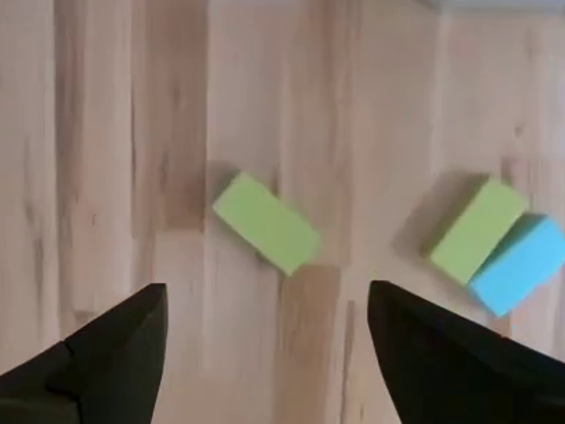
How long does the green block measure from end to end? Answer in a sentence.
Tip to tip, the green block measures about 65 millimeters.
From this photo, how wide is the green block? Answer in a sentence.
Side to side, the width of the green block is about 31 millimeters.
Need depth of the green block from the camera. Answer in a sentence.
The distance between the camera and the green block comes out to 260 millimeters.
